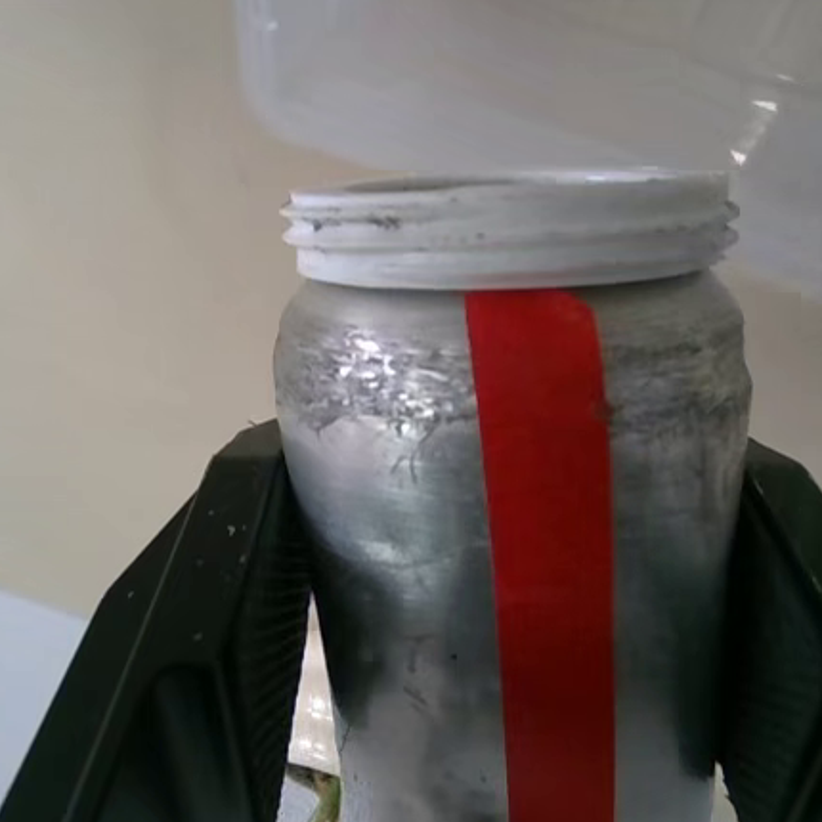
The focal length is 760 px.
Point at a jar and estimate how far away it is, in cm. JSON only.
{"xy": [511, 559], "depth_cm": 6.2}
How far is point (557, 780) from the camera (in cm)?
6.8
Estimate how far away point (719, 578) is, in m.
0.070
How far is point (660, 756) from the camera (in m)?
0.070
